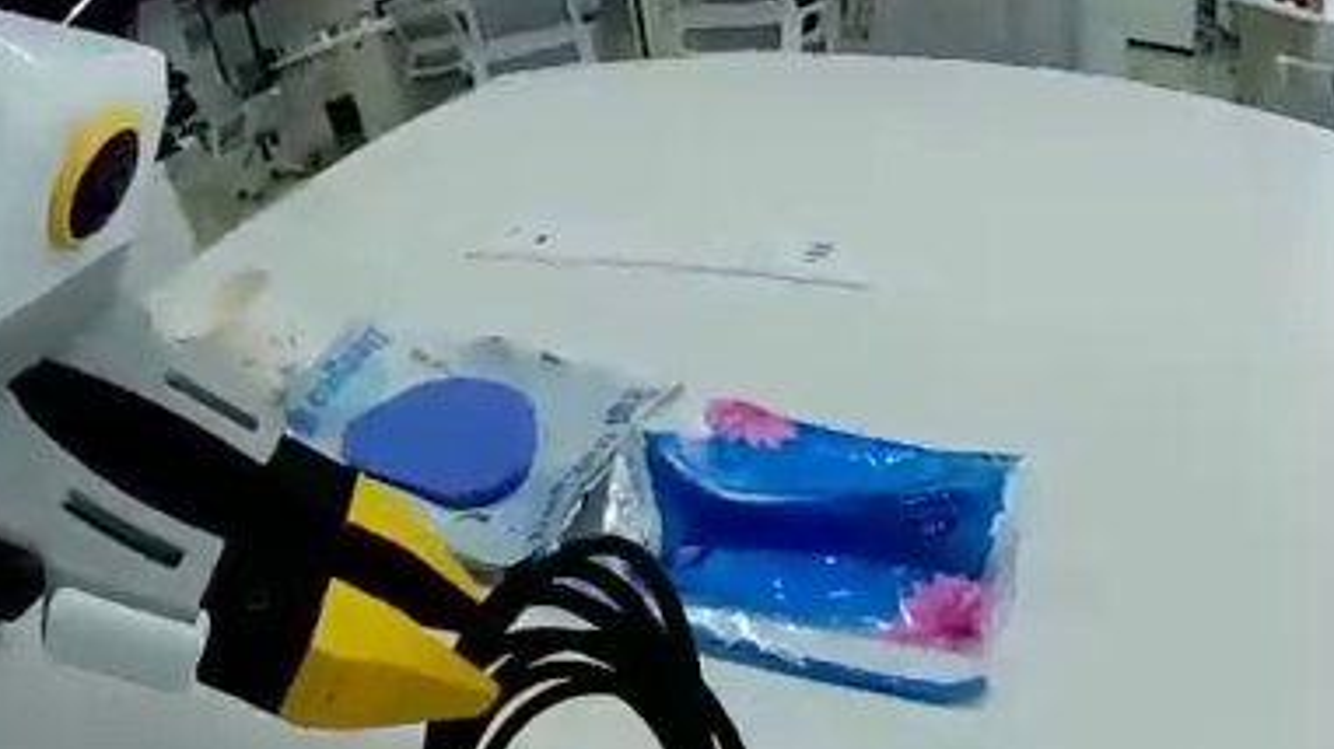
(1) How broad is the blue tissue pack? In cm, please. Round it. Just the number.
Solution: 14
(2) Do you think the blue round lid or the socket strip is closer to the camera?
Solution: blue round lid
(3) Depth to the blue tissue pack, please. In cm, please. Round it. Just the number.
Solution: 24
